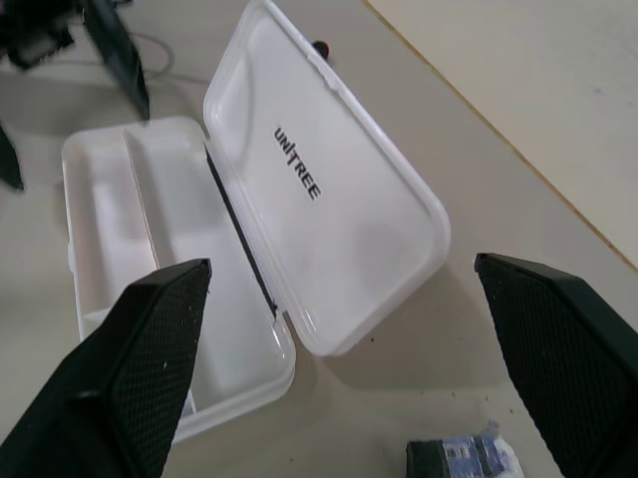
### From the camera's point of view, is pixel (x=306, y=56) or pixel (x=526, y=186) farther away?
pixel (x=526, y=186)

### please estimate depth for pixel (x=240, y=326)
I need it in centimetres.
19.5 cm

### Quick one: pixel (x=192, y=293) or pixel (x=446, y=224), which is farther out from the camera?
pixel (x=446, y=224)

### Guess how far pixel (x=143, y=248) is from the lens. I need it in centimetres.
22.4 cm

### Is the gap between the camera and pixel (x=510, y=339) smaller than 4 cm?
nope

